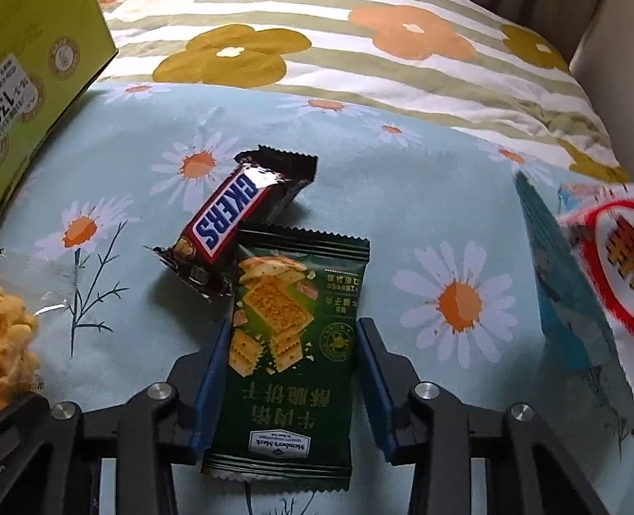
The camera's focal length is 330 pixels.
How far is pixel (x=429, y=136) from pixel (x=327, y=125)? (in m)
0.064 m.

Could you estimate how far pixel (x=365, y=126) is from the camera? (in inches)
7.4 in.

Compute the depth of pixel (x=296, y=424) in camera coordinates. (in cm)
10.2 cm.

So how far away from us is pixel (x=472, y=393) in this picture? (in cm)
11.8 cm.

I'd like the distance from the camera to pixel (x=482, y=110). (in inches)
19.0 in.

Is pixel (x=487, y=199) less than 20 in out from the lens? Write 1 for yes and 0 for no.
1

